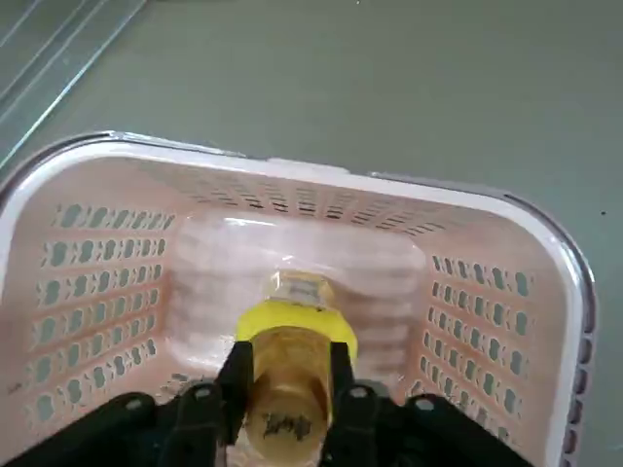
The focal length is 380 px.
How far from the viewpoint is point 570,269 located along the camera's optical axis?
177 mm

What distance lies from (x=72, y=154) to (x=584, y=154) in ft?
1.356

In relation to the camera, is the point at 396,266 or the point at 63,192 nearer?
the point at 63,192

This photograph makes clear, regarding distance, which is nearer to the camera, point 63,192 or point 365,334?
point 63,192

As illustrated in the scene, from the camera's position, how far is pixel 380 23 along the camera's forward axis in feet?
1.148

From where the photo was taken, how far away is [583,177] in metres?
0.355

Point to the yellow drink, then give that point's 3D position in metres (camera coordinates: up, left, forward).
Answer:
(289, 336), at (-0.044, 0.011, 0.173)

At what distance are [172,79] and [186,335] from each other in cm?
23.9

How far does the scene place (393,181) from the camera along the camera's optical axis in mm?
183

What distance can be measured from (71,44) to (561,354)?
0.446 meters

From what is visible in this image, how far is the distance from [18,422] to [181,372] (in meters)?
0.147

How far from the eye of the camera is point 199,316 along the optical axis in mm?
349

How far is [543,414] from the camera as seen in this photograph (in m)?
0.187

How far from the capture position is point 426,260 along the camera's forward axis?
33.6 cm

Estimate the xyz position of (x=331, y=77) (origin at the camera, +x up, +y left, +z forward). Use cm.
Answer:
(15.1, -1.7, 35.1)

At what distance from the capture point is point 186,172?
202mm

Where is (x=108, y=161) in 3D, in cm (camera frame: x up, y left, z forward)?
(3.8, 10.0, 18.4)

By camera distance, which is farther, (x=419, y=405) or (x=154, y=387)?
(x=154, y=387)
